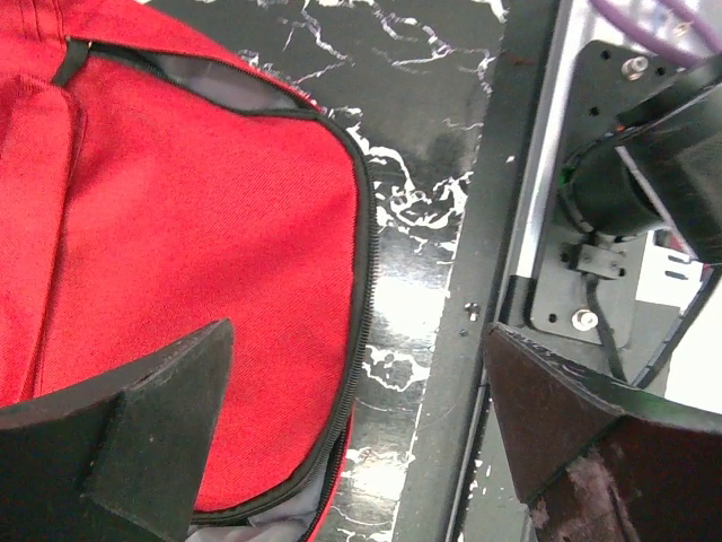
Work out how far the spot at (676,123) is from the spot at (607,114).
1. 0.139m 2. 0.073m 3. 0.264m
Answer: 1
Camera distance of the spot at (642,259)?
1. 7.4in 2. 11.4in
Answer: 2
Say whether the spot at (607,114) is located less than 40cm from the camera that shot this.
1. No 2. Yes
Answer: 2
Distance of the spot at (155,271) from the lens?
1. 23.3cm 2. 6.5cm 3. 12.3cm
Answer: 1
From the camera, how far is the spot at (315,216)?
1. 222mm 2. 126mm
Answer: 1
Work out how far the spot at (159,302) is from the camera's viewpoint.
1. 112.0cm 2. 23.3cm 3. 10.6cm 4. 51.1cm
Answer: 2
